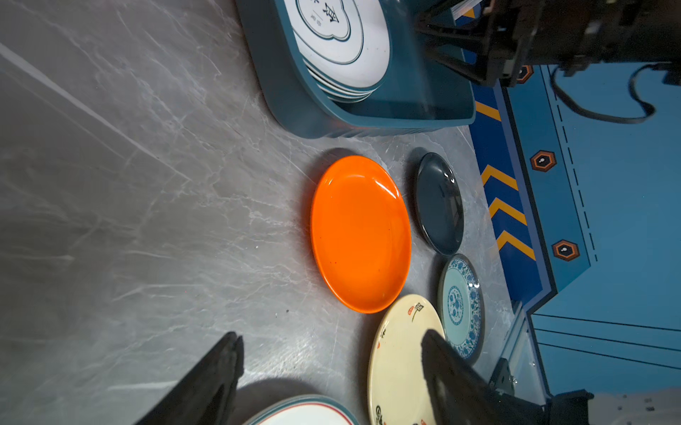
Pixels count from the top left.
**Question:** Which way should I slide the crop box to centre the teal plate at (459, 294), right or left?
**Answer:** right

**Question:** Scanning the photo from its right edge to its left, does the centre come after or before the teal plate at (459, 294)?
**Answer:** after

